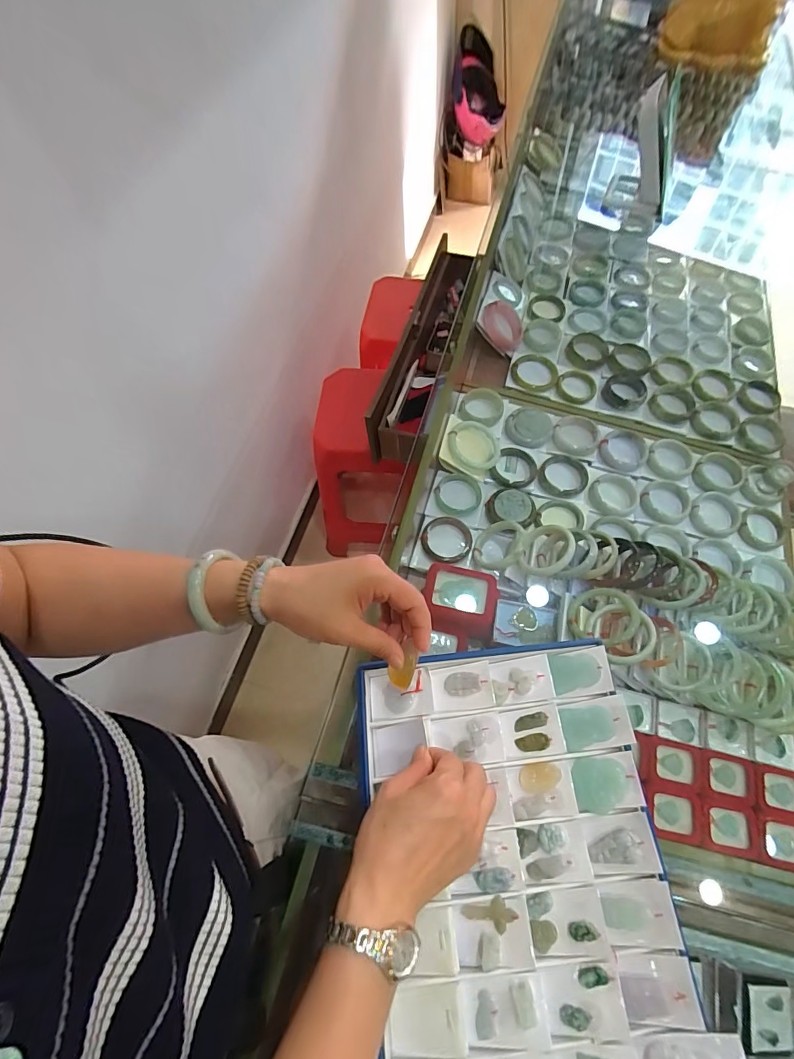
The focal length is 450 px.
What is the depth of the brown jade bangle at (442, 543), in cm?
59.5
